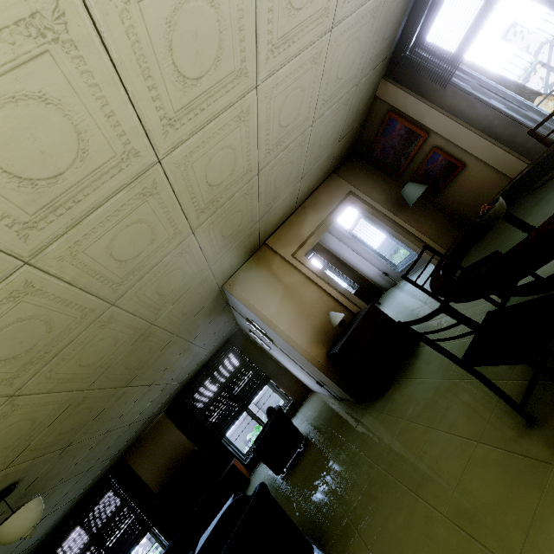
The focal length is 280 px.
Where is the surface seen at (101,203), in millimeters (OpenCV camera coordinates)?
(-1104, -461, 1744)

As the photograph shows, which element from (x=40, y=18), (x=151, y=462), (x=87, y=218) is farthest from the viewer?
(x=151, y=462)

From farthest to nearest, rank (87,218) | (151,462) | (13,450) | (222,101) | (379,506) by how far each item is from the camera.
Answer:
(151,462) > (13,450) > (379,506) > (222,101) > (87,218)

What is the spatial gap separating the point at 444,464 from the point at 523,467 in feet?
1.89

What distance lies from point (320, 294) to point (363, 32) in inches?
133

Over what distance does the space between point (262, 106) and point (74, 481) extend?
7.02 metres

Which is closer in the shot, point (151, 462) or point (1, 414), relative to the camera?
point (1, 414)

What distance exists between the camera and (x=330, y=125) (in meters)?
3.86

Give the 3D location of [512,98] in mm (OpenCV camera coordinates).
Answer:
(2983, -2269, 3516)

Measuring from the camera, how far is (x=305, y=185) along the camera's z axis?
470cm

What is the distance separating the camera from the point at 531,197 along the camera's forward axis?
3.95 metres

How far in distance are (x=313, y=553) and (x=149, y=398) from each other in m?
4.28

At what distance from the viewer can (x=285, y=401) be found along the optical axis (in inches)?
306

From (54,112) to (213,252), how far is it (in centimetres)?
232

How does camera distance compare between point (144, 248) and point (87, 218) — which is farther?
point (144, 248)

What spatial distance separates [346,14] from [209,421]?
8343 mm

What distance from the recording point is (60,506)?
18.0ft

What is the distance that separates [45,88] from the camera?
116 centimetres

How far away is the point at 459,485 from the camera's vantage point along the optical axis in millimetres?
1729

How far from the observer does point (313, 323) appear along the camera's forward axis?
14.7ft

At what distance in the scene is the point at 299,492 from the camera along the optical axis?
3738 millimetres

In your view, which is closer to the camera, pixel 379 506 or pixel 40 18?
pixel 40 18

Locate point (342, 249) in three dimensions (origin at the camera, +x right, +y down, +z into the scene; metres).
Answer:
(2.08, -0.87, 8.80)
